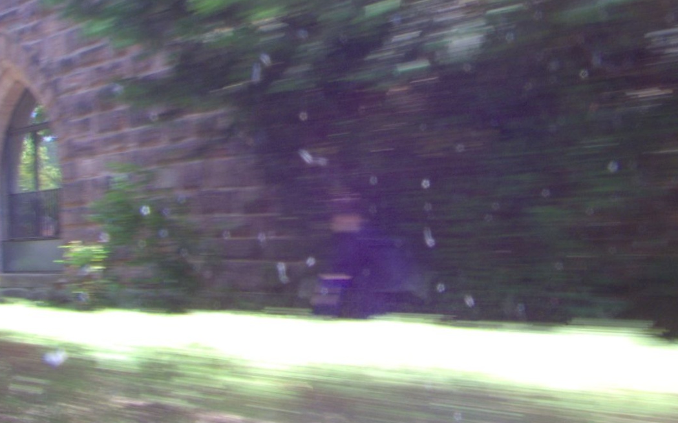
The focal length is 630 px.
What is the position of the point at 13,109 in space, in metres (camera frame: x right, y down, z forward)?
(-7.58, -2.26, 15.57)

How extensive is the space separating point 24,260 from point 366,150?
39.1ft

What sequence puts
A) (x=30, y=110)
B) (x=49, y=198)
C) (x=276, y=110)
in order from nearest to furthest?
(x=276, y=110) < (x=49, y=198) < (x=30, y=110)

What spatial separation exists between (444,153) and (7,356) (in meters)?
4.12

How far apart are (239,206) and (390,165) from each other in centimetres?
480

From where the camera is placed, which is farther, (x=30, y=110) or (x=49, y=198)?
(x=30, y=110)

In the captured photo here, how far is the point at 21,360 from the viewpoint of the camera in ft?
10.5

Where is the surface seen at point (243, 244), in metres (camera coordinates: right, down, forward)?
(-1.55, 0.53, 10.53)

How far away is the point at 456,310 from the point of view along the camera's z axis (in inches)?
230

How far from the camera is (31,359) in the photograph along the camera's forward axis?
10.4 ft

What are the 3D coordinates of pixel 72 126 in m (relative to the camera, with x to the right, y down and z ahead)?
(-5.34, -1.62, 13.27)

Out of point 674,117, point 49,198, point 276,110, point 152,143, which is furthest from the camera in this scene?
point 49,198

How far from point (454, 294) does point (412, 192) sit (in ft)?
3.60

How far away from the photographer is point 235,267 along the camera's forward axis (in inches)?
419

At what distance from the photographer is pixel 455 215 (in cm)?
583

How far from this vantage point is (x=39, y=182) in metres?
15.0

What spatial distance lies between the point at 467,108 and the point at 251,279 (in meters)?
5.61

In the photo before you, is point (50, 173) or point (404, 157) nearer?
point (404, 157)

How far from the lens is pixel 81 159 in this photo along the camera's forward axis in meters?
13.1

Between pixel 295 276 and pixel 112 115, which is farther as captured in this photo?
pixel 112 115

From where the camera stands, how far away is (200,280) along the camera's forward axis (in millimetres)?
8764

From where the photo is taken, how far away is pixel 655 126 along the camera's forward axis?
5.15 metres

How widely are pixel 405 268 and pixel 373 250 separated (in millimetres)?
296
